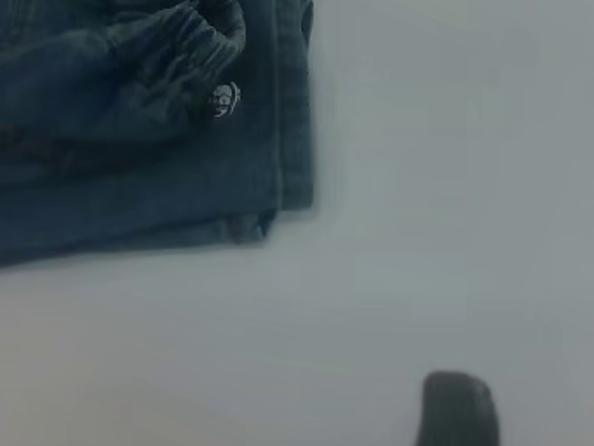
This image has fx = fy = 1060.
Q1. How far back from the lens is pixel (190, 239)?
A1. 0.539 metres

Q2. I'd like the distance from the camera to pixel (563, 110).
A2. 0.588 metres

Q3. I'm wondering how far pixel (190, 239) is from pixel (530, 222).
A3. 0.175 metres

Q4. How far does pixel (481, 272) lie from the point of view of this shot?
A4. 0.530 metres

